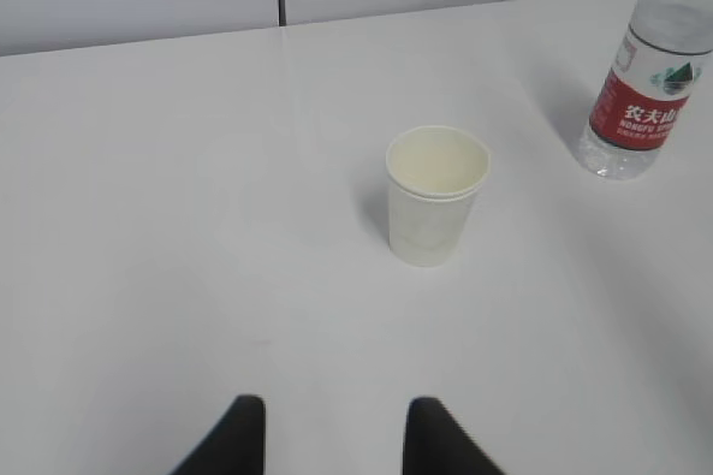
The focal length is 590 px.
sideways move needed to align with the cup (centimeters)?
=> right 7.8
sideways move needed to align with the red bottle label at (649, 83) (centimeters)?
=> right 23.6
how far away is the red bottle label at (649, 83) from the camera in this shot
Use centimeters.
=> 44.7
How far must you still advance to be level with the cup (centimeters)?
=> 33.7
